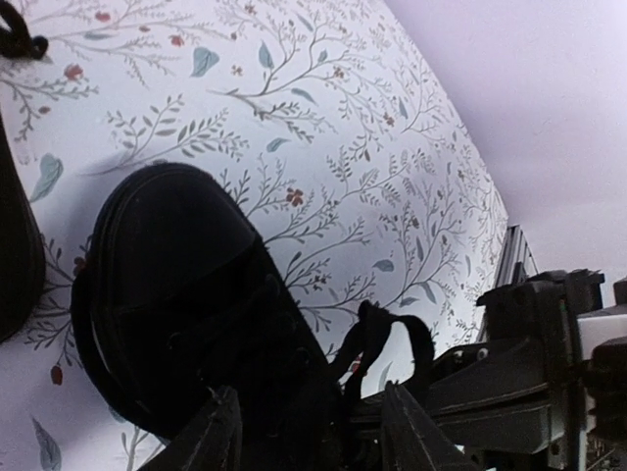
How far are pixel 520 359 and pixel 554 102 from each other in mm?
550

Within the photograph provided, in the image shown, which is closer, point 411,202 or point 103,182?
point 103,182

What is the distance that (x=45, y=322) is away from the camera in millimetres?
107

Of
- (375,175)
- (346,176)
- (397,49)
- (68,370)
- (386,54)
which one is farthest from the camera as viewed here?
(397,49)

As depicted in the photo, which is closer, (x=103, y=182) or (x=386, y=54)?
(x=103, y=182)

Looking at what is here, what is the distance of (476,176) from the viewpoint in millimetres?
480

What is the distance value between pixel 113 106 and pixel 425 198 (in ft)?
0.97

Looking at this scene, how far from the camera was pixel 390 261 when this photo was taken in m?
0.27

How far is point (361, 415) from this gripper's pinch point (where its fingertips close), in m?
0.03

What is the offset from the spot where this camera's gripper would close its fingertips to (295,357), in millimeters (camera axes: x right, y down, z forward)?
(-6, -1, 35)

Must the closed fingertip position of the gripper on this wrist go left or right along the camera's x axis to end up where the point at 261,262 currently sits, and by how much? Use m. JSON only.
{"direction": "left", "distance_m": 0.021}

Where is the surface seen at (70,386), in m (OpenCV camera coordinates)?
(-0.102, 0.066, 0.106)

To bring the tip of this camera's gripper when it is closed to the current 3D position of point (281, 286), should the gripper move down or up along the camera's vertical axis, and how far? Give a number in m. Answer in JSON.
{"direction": "up", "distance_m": 0.028}

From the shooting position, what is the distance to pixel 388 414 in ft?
0.27

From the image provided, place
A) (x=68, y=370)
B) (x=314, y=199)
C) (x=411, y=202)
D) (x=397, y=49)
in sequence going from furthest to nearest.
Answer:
(x=397, y=49) → (x=411, y=202) → (x=314, y=199) → (x=68, y=370)

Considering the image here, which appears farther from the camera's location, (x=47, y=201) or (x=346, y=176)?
(x=346, y=176)

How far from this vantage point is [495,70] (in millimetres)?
472

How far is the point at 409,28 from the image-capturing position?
1.672 feet

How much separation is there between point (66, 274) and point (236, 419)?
99 mm

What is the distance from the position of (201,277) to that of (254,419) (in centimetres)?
5.8

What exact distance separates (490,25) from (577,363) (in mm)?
558

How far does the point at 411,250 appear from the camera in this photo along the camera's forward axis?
292 millimetres

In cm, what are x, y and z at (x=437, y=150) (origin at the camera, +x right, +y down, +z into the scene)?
(16.3, -10.3, 40.0)

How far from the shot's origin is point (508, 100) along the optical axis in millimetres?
486

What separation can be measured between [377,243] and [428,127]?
22.9 cm

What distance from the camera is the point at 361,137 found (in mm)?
291

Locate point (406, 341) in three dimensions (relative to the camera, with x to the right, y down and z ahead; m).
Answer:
(0.077, 0.089, 0.251)
